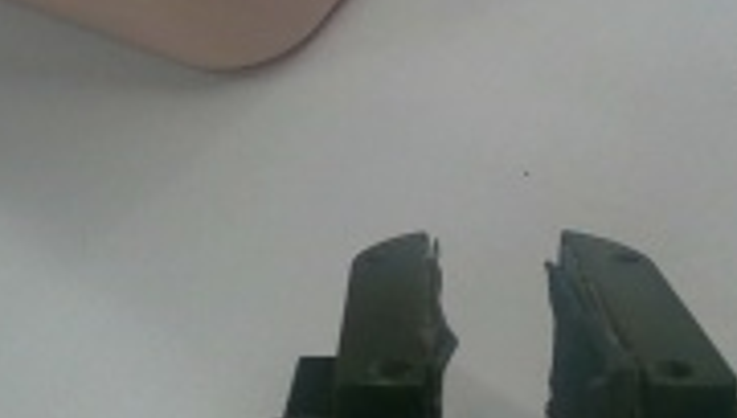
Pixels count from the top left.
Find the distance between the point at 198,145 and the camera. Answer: Maybe 18 centimeters.
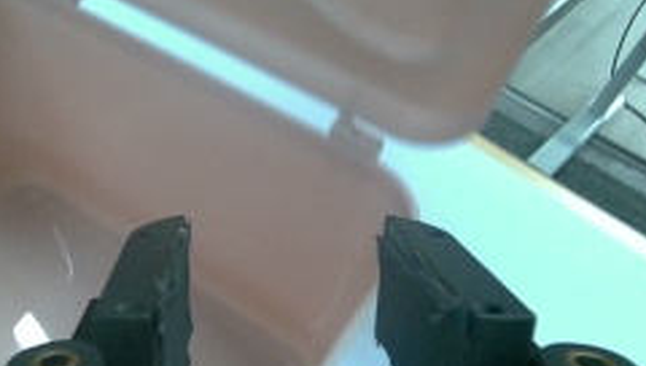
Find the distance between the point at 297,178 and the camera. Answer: Maybe 23 centimeters.
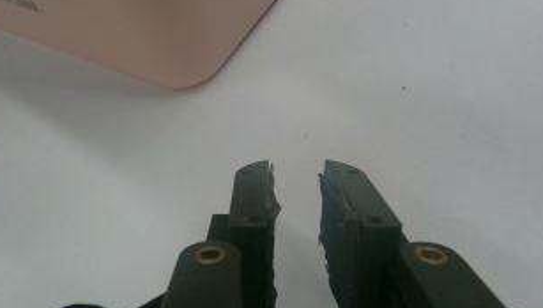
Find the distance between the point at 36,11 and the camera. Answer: Maybe 18 centimeters.
